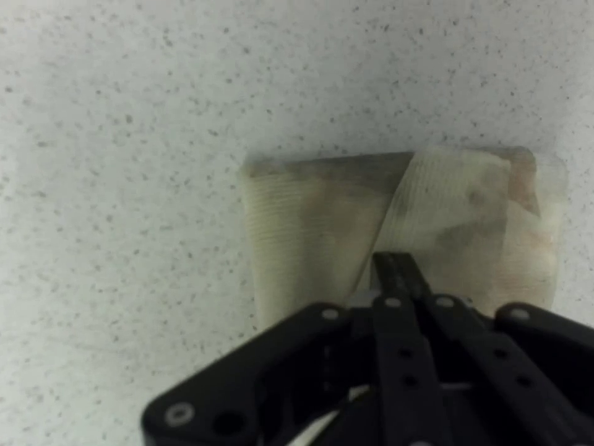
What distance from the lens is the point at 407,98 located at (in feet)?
0.664

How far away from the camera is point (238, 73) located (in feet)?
0.581

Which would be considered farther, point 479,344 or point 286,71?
point 286,71

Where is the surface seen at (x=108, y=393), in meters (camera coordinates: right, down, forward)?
(-0.073, 0.066, 0.177)

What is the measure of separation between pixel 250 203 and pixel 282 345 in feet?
0.263

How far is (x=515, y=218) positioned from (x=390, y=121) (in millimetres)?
71

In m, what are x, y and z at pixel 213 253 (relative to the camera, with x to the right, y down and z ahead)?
(-0.033, 0.012, 0.183)

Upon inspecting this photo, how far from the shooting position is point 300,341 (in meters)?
0.108

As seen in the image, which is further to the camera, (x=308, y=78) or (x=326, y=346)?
(x=308, y=78)

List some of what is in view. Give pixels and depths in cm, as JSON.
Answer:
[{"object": "towel", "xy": [305, 235], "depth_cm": 17.8}]

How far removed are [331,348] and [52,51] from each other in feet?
0.443

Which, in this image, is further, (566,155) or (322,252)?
(566,155)

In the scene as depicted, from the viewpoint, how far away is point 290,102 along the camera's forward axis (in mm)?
185

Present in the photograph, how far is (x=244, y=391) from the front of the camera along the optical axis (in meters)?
0.093

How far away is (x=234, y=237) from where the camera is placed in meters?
0.185

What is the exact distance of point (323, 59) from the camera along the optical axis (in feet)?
0.614

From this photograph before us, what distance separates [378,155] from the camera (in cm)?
19.3

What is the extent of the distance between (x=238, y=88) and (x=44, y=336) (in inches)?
4.60
